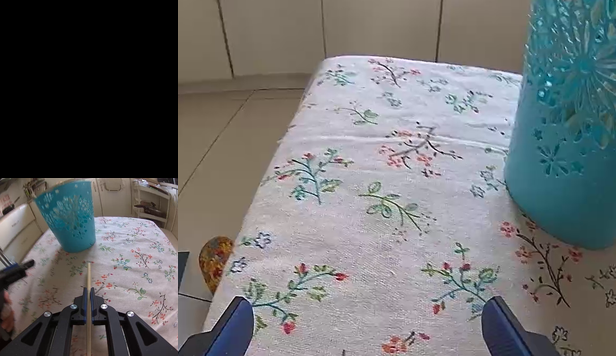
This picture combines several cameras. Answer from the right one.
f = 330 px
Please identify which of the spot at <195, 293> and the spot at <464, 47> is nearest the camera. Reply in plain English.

Looks like the spot at <195, 293>.

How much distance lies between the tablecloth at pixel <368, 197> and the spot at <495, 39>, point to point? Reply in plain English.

roughly 95.5 centimeters

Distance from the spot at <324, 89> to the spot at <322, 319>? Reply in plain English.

Around 19.7 centimeters, point to point.

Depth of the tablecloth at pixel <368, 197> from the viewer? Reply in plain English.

Approximately 18.4 centimeters.

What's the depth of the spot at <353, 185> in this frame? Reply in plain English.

Estimated at 19.0 centimeters.

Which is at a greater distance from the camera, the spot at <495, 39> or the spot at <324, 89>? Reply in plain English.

The spot at <495, 39> is deeper.

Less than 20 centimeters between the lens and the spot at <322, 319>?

yes

